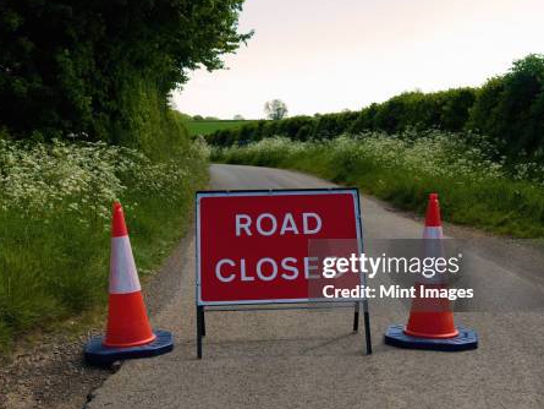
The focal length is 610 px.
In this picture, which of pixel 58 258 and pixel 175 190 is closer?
pixel 58 258

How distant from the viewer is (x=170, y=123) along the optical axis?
26093 mm

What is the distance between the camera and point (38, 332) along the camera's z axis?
5350 millimetres

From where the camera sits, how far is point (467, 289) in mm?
6984

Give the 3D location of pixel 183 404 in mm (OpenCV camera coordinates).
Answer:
(-559, 1266, 3878)

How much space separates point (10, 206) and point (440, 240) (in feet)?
16.9

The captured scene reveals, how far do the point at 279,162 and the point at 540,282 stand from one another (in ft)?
103

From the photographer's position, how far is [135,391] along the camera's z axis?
4116 mm

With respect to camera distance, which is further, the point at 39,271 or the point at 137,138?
the point at 137,138

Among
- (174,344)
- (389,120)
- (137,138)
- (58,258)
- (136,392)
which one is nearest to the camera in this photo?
(136,392)

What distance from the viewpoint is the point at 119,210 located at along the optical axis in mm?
4979

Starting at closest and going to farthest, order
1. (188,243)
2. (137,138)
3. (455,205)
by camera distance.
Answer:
(188,243), (455,205), (137,138)

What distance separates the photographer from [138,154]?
567 inches

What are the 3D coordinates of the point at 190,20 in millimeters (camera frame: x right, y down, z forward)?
(-2128, -4781, 15730)

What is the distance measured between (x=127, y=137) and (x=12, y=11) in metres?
4.78

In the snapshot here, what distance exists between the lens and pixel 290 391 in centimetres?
409

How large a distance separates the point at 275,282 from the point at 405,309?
6.29 feet

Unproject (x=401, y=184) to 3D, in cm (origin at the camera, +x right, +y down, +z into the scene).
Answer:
(340, -53, 1630)

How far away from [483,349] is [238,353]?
1939 millimetres

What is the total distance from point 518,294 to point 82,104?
30.6ft

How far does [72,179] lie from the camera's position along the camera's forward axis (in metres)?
8.87

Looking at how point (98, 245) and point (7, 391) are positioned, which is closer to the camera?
point (7, 391)

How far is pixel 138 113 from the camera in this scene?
54.8ft
